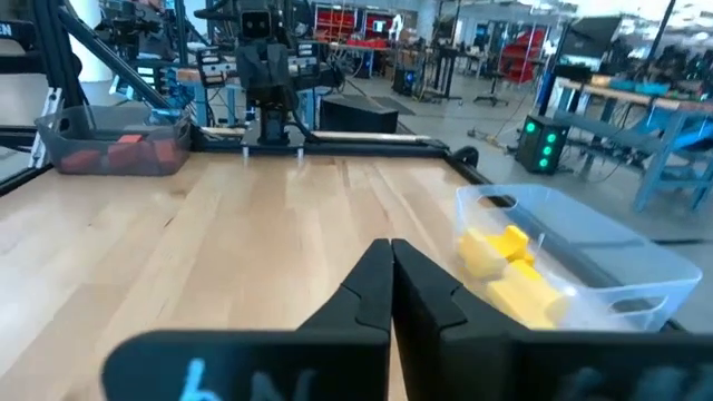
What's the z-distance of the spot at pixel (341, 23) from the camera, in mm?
~5063 millimetres
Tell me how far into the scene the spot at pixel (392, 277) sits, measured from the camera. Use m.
~0.081 metres
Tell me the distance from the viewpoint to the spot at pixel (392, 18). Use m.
~5.187 metres
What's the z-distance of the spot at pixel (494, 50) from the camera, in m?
~5.292 metres
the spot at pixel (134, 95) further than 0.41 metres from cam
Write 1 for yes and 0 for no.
1
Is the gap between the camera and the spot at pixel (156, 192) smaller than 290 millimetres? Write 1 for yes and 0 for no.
0
